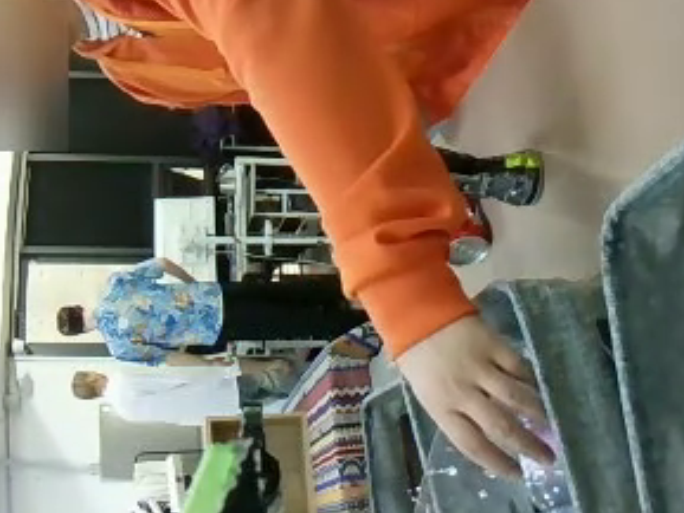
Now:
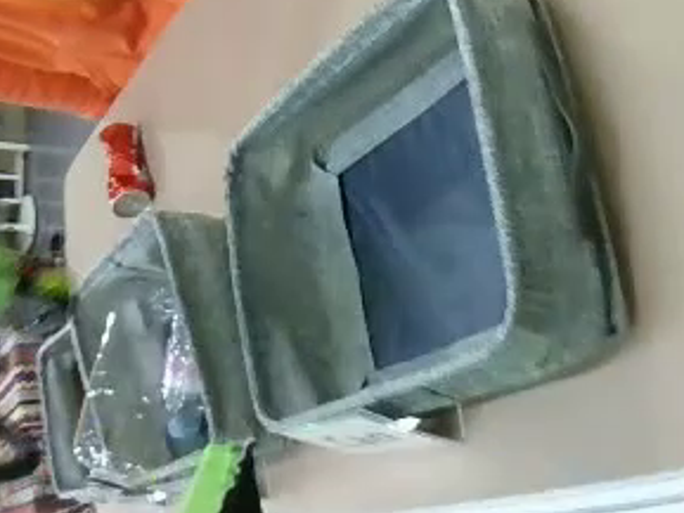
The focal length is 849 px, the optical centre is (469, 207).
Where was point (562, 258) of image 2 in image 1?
out of view
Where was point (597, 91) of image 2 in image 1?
out of view
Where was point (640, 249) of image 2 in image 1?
out of view
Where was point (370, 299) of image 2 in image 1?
out of view
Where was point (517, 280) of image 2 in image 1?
out of view
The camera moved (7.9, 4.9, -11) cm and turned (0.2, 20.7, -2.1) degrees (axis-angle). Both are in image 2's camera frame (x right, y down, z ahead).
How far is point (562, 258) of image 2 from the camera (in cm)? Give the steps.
In image 1: out of view, so can't triangulate
Estimated depth ≈ 42.1 cm
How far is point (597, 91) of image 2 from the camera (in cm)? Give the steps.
In image 1: out of view, so can't triangulate
Estimated depth ≈ 47.3 cm
